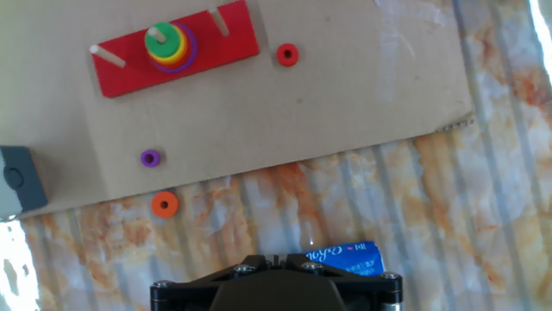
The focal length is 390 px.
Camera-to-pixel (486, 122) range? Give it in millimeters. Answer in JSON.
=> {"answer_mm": 437}
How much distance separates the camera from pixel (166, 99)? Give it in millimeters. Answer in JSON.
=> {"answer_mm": 441}
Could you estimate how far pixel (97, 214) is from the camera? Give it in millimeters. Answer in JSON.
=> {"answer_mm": 452}
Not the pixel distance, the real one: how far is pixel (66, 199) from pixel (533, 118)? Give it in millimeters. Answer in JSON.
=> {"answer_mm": 534}
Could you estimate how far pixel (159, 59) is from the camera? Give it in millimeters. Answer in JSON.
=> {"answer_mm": 398}
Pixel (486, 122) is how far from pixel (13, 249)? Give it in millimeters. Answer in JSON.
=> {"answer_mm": 563}
